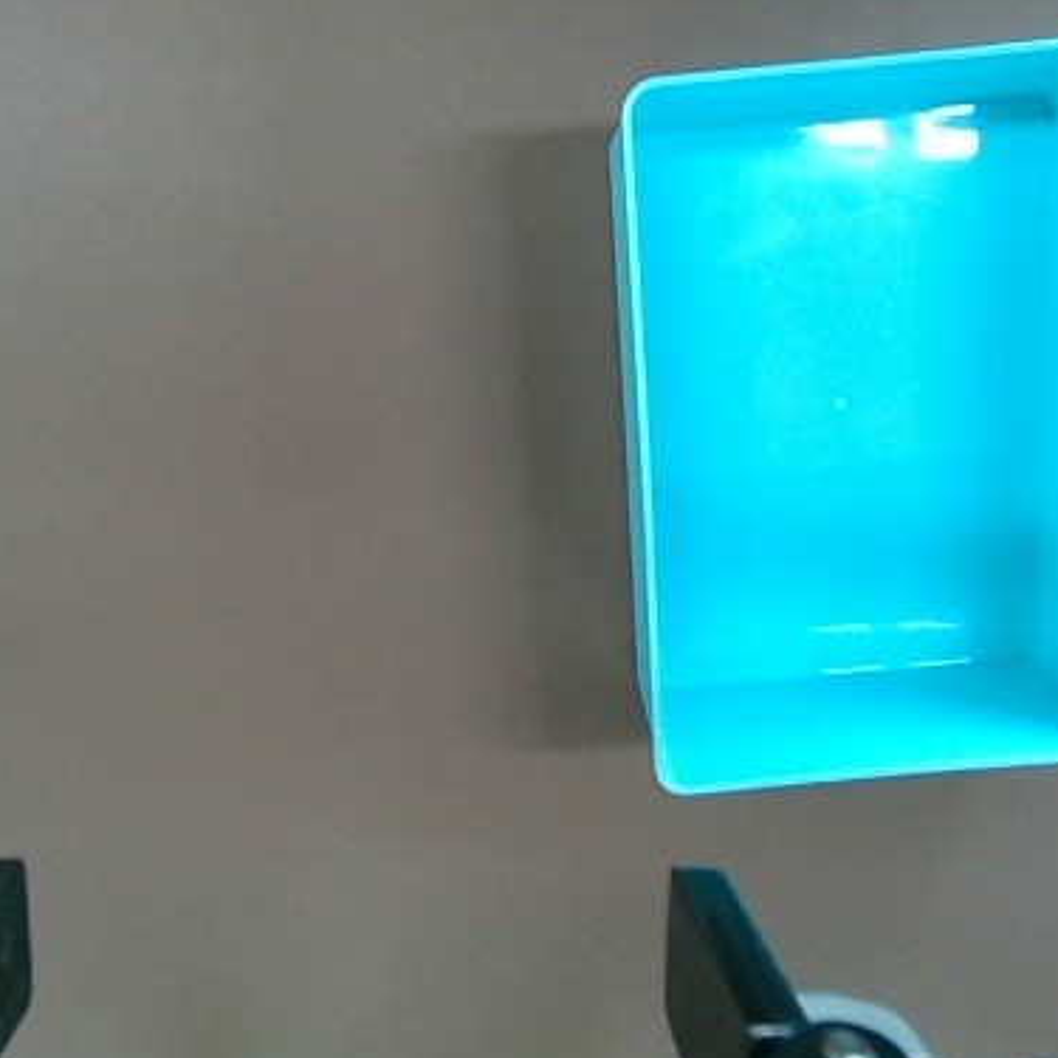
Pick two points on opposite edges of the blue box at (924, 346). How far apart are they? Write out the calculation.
Physical size ≈ 31.8 cm
Edge pixels: (909, 55), (946, 768)
Apparent size = √((946 − 909)² + (768 − 55)²) = 714 px
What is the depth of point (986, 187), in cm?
54.8
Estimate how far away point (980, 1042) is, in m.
0.65
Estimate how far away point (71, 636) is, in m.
0.60
